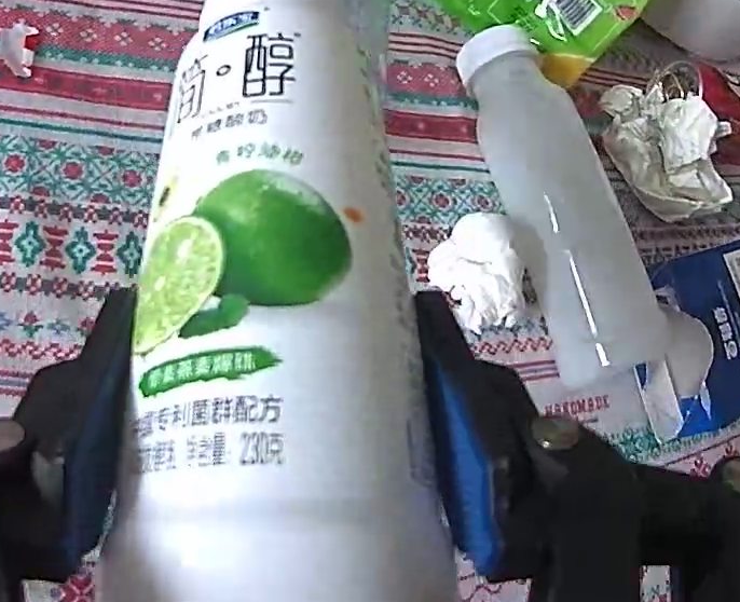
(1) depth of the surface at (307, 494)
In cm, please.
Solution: About 8.3 cm
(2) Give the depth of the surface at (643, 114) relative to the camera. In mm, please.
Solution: About 326 mm
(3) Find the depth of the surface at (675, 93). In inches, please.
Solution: About 13.7 in
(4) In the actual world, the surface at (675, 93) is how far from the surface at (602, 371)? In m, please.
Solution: About 0.194 m
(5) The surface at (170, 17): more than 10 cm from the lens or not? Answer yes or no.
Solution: Yes
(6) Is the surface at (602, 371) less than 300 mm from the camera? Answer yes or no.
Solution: Yes
